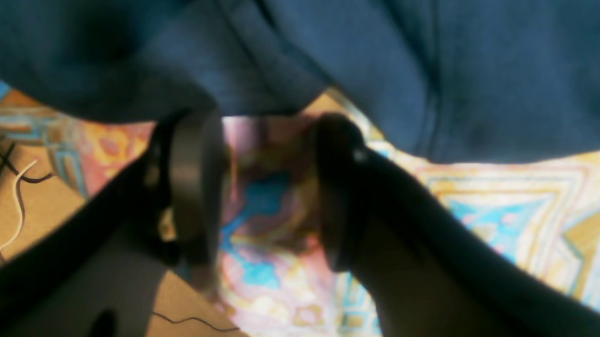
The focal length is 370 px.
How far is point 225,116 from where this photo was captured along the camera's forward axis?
11.2 cm

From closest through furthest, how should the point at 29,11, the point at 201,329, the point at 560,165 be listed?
1. the point at 29,11
2. the point at 560,165
3. the point at 201,329

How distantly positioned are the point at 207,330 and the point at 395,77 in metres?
1.162

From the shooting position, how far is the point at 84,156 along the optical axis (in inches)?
4.54

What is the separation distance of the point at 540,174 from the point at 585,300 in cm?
5.7

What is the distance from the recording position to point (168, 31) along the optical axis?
0.100 metres

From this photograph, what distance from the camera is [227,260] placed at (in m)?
0.131

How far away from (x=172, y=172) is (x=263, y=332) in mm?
90

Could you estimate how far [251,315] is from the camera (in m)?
0.141

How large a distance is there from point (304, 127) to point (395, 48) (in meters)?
0.034

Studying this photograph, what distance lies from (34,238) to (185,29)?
1106mm

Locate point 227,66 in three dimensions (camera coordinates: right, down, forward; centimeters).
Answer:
(-2.1, -3.0, 10.5)

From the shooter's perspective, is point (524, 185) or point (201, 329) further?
point (201, 329)

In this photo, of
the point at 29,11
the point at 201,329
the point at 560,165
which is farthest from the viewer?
the point at 201,329

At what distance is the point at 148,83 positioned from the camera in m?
0.105

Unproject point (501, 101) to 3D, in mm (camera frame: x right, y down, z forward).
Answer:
(54, -18, 106)

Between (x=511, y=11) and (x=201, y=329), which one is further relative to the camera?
(x=201, y=329)

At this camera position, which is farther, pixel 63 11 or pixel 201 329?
pixel 201 329

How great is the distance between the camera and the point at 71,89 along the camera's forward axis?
10.3cm

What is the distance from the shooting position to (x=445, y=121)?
0.360 feet

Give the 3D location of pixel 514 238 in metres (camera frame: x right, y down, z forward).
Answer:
(0.073, 0.024, 0.135)

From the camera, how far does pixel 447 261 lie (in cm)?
6.4

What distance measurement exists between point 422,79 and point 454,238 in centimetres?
5.3
